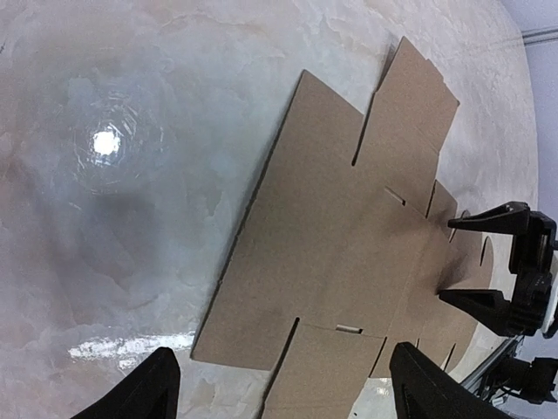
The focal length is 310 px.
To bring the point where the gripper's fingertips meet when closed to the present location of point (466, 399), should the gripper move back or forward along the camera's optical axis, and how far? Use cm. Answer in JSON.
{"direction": "back", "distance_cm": 3.9}

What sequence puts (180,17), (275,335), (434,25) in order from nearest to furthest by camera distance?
1. (180,17)
2. (275,335)
3. (434,25)

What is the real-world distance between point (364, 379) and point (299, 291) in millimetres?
119

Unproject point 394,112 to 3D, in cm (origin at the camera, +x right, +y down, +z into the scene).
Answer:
(9.1, -7.8, 22.6)

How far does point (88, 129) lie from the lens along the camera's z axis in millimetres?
122

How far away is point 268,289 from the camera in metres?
0.18

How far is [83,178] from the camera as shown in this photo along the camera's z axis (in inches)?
4.84

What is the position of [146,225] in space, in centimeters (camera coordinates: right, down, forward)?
(-6.5, 0.7, 14.0)

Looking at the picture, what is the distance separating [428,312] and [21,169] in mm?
339

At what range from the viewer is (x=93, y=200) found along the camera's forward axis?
126 mm

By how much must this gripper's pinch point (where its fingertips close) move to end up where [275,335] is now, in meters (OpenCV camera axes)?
(-0.004, 0.027, 0.087)

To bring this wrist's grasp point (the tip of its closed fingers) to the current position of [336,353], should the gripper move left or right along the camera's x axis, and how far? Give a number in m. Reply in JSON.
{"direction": "right", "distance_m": 0.041}

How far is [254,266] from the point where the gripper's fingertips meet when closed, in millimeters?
81

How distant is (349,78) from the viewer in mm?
200

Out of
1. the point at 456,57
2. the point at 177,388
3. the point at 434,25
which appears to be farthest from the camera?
the point at 456,57

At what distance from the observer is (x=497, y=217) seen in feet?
0.74

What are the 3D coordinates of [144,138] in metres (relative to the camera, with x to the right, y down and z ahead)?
(-0.066, -0.035, 0.137)

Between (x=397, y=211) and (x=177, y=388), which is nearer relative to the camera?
(x=177, y=388)

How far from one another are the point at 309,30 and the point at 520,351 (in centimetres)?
87.7

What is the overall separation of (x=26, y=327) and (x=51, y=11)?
159 millimetres

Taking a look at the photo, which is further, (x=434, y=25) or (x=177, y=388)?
(x=434, y=25)

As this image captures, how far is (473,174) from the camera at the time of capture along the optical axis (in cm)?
30.9

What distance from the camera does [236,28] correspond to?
156mm

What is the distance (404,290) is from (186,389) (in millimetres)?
190

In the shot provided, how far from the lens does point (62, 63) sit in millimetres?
111

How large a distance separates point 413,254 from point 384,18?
206mm
